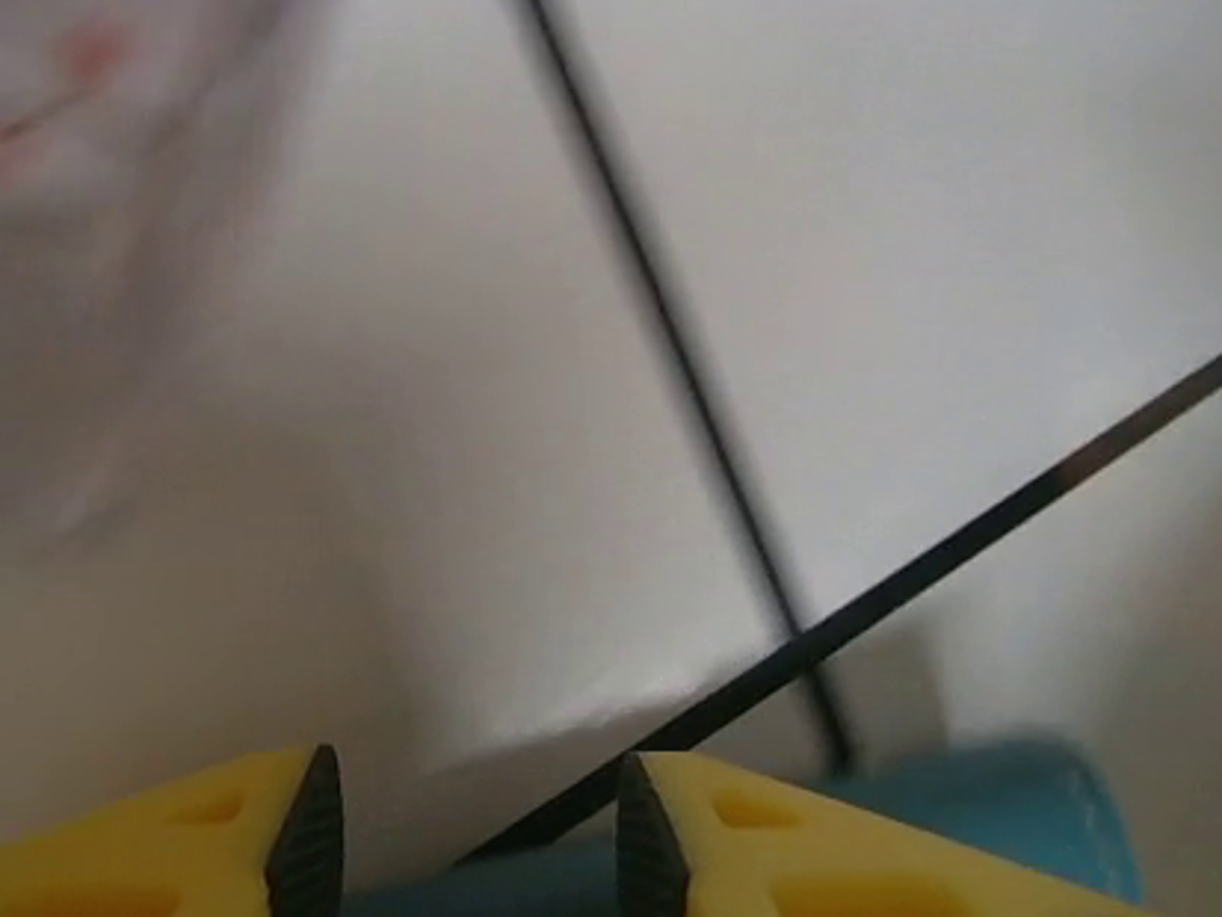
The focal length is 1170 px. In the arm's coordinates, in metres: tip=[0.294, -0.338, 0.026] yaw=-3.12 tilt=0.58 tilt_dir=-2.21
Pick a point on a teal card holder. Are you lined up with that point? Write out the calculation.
Teal card holder: pixel (1019, 820)
Where the gripper would land: (411, 741)
Error right in the image ≈ 0.053 m
Error up in the image ≈ -0.007 m
Image right, in the arm's axes = (cos(yaw), sin(yaw)) = (cos(-3.12), sin(-3.12)) = (-1.000, -0.022)
Image up, in the arm's axes = (-sin(yaw), cos(yaw)) = (0.022, -1.000)
Move = error right × image right + error up × image up = 0.053 × (-1.000, -0.022) + (-0.007) × (0.022, -1.000) = (-0.053, 0.006) m
Goal = tip + move = (0.294, -0.338) + (-0.053, 0.006) = (0.241, -0.332) m
Distance to move = √((-0.053)² + 0.006²) = 0.053 m
Lined up (within 0.02 m)? 0.053 ≥ 0.02, so no
